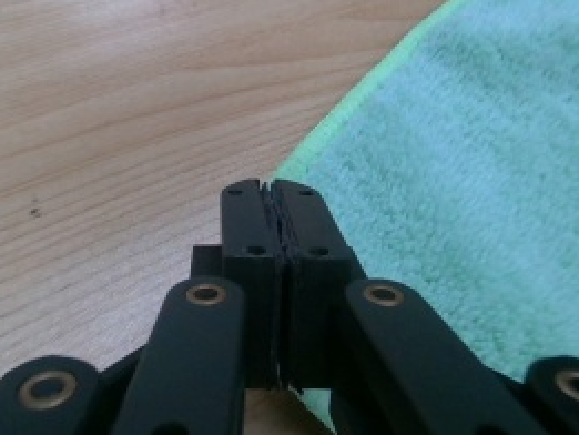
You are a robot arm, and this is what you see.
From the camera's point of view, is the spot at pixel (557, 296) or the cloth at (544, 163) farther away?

cloth at (544, 163)

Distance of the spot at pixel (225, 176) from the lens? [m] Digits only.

0.132

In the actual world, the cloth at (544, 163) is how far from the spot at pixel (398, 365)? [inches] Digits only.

4.0

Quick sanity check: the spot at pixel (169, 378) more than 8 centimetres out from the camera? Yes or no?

no

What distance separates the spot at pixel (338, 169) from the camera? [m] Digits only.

0.128

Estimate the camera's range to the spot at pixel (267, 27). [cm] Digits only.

16.0

